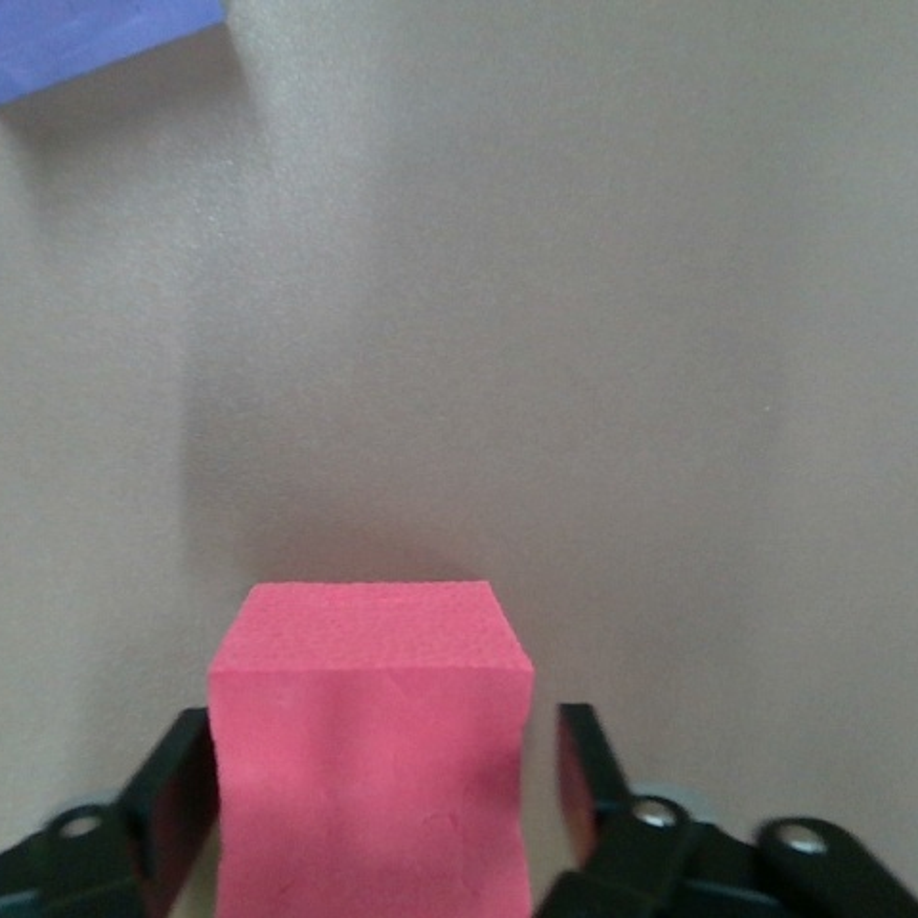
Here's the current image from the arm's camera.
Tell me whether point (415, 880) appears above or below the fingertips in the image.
below

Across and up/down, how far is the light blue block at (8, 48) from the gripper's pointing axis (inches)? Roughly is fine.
3 inches to the left; 6 inches up

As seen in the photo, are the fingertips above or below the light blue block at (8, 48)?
below

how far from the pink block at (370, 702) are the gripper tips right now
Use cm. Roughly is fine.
about 4 centimetres

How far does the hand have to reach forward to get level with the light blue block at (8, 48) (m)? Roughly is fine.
about 0.01 metres

